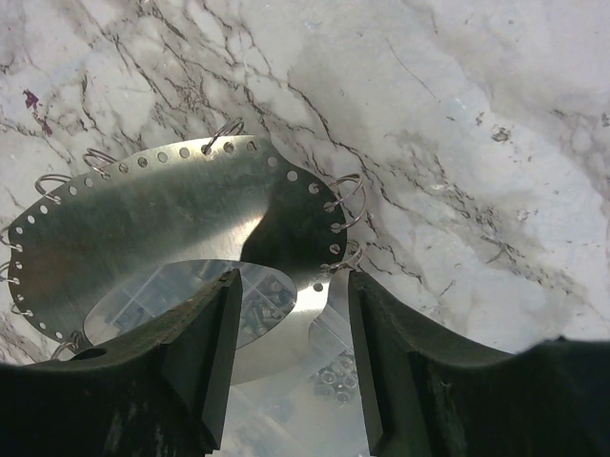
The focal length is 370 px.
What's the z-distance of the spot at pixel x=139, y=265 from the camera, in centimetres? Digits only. 17.9
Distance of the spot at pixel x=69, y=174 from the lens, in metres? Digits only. 0.214
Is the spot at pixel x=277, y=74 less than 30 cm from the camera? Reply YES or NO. YES
